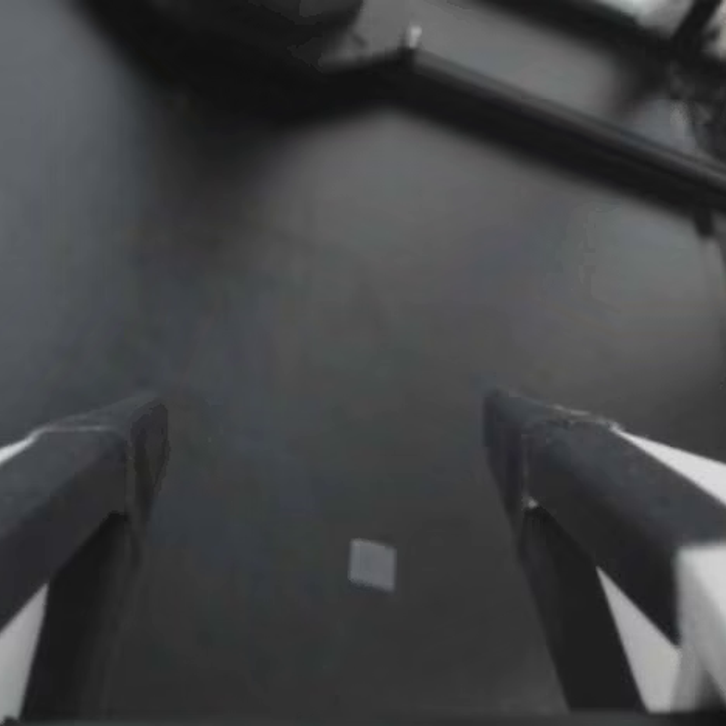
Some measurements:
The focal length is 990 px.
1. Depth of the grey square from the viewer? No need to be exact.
39 cm
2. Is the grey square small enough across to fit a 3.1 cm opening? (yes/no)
yes
